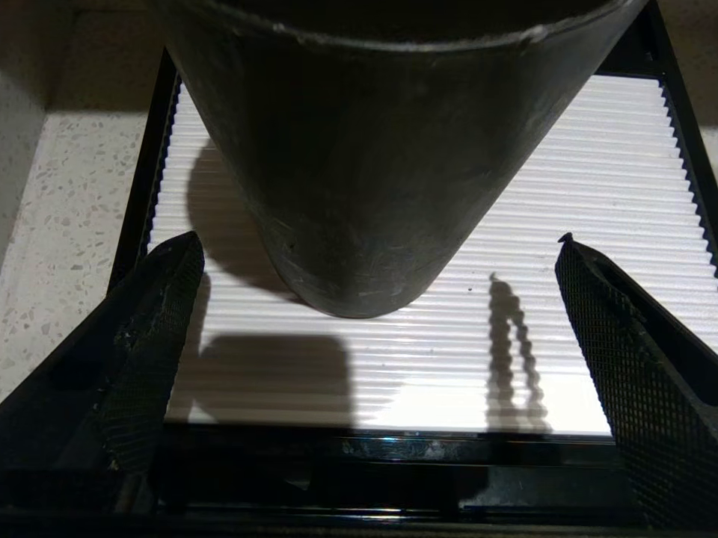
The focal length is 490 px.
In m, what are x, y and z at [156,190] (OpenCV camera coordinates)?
(-0.073, -0.028, 0.171)

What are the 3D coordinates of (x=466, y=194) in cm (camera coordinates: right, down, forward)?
(1.8, -1.2, 8.2)

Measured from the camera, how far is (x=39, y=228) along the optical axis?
0.761ft

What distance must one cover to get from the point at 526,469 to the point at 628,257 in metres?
0.08

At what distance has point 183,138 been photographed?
7.11 inches

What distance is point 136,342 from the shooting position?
0.09 meters

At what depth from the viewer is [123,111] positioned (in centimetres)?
26.5

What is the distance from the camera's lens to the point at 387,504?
140mm

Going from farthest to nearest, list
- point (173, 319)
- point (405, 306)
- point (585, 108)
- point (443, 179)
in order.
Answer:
point (585, 108)
point (405, 306)
point (173, 319)
point (443, 179)

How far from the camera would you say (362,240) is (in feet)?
0.30

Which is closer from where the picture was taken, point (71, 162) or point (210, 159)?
point (210, 159)

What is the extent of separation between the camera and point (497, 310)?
0.16 meters

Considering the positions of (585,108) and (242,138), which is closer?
(242,138)

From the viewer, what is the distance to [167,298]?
4.05 inches

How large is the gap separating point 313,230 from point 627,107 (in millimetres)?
171

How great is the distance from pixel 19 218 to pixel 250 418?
0.18 metres

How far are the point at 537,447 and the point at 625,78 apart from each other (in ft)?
0.53

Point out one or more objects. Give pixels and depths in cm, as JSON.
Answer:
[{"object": "tall dark plastic cup", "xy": [371, 149], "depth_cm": 6.4}]
